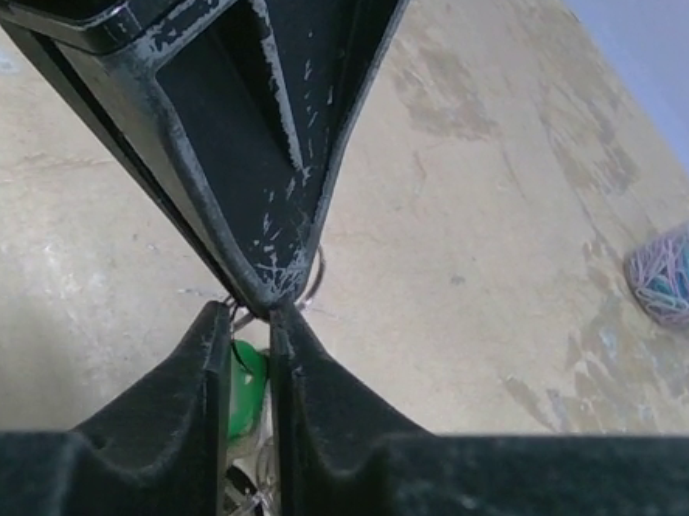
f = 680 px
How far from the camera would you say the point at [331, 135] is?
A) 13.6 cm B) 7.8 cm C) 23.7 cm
A
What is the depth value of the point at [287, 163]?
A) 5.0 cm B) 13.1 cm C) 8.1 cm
B
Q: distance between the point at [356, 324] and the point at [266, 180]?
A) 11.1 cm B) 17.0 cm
B
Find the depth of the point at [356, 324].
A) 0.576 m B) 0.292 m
B
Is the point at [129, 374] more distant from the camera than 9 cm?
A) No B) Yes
B
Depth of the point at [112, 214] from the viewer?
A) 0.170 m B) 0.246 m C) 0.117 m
B
